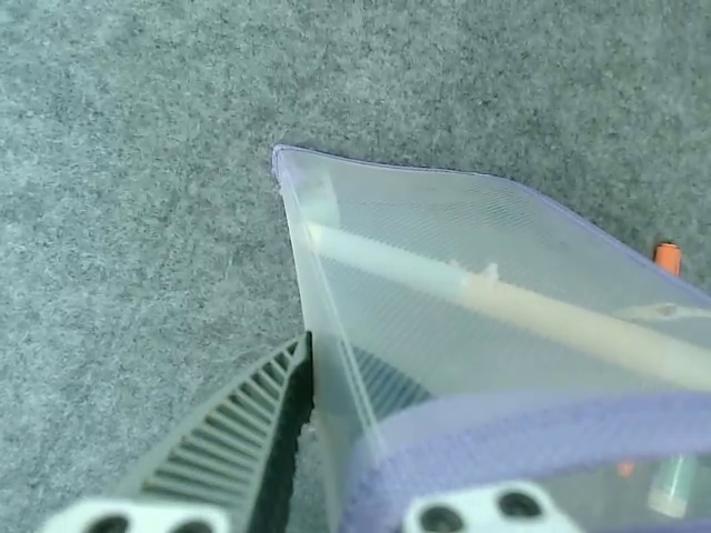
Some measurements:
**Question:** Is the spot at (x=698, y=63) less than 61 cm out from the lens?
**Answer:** yes

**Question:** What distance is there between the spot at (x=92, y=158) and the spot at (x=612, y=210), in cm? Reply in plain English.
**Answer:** I get 28.0 cm.

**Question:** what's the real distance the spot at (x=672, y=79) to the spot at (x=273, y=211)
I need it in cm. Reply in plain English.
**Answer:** Close to 24.2 cm.

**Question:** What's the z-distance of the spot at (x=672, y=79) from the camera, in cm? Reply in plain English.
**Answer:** 29.2 cm or so.

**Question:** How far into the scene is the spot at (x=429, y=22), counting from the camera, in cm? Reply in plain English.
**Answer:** The depth is 26.2 cm.

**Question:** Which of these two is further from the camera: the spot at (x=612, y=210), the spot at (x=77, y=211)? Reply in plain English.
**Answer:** That would be the spot at (x=612, y=210).

